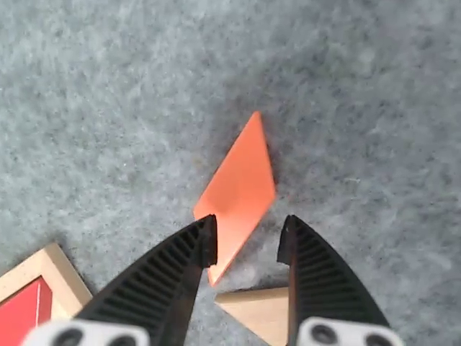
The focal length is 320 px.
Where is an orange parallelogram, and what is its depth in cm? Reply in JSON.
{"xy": [239, 194], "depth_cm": 13.5}
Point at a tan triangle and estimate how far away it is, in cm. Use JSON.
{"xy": [261, 310], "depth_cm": 14.0}
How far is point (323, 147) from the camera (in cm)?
13.3
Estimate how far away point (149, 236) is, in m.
0.154
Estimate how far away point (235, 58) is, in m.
0.135
